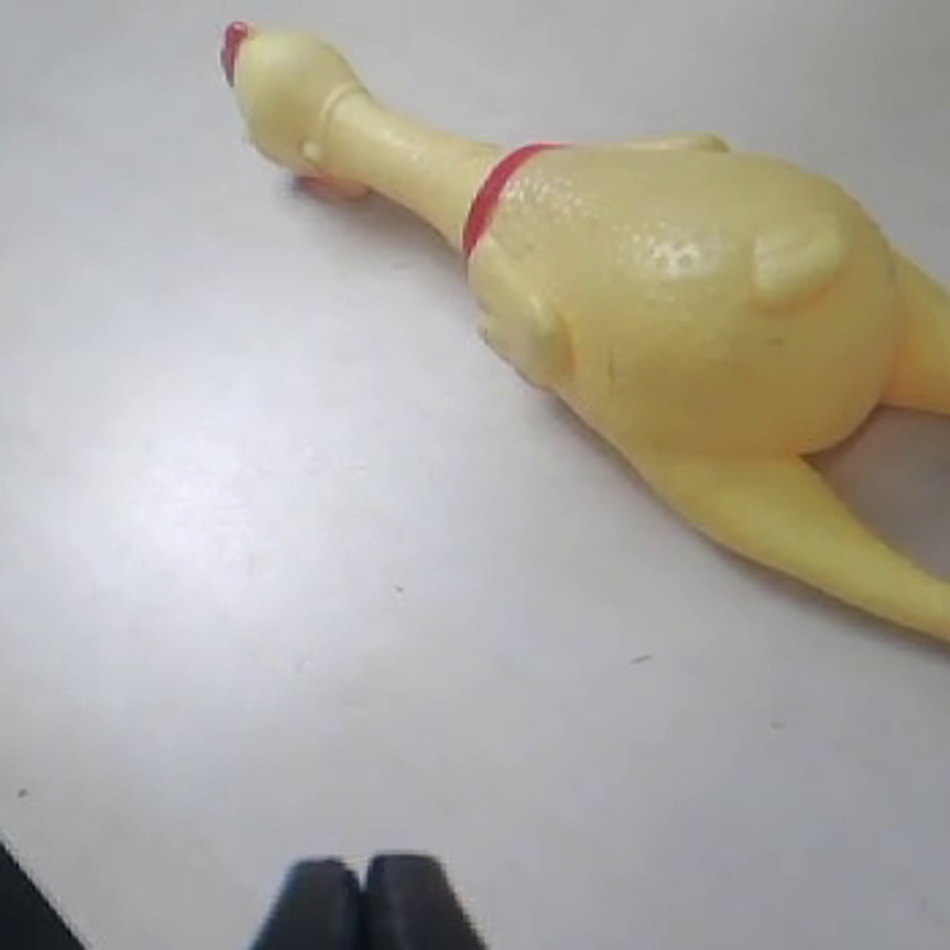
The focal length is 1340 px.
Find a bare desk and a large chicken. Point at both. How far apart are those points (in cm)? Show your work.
Bare desk: at (181, 545), depth ~ 45.2 cm
Large chicken: at (695, 303), depth ~ 33.5 cm
Difference across the image ~ 15.5 cm
Depth difference = 45.2 - 33.5 = 11.7 cm
Distance = sqrt(difference across the image**2 + depth difference**2) = sqrt(15.5**2 + 11.7**2) = 19.4 cm
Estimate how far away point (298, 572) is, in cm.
42.8
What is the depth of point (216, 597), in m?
0.43
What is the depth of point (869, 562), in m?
0.34
